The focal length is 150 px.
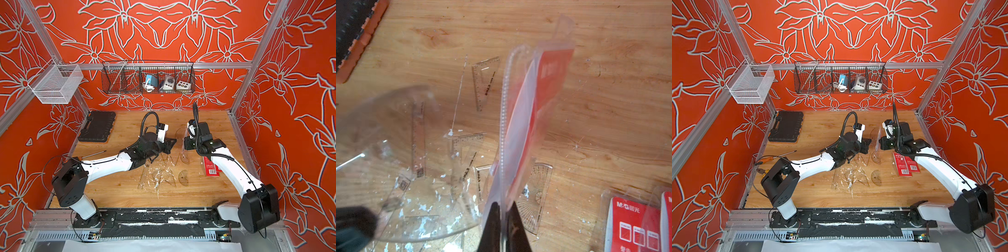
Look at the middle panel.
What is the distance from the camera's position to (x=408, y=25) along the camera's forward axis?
427 mm

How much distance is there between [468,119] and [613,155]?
0.852 feet

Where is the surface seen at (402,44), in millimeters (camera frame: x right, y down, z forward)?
(-273, -205, 412)

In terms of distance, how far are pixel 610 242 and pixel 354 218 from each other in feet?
0.885

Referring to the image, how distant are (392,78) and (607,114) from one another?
0.483 m

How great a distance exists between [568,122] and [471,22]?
0.324 metres

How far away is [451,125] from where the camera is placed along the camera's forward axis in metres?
0.319

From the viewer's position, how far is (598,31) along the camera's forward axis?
30.2 cm

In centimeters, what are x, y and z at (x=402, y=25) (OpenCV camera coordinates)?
(-28.8, -26.7, 43.2)

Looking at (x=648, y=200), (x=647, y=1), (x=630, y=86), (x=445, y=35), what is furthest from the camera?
(x=445, y=35)

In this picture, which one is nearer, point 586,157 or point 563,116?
point 586,157

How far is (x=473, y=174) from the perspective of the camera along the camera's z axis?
285 mm

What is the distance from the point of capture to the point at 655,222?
208 mm

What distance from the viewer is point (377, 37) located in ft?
1.449

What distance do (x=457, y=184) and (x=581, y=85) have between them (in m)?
0.283

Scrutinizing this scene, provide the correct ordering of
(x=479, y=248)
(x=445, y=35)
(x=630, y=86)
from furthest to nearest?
1. (x=445, y=35)
2. (x=630, y=86)
3. (x=479, y=248)

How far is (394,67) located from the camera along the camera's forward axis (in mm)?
396

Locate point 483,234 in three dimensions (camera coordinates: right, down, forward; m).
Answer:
(-0.010, 0.046, 0.072)

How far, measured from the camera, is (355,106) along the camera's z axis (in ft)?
1.275

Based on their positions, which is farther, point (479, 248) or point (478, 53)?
point (478, 53)

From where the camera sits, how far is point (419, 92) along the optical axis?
1.176ft

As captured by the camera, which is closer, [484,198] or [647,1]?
[484,198]

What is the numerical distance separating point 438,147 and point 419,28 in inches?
12.64
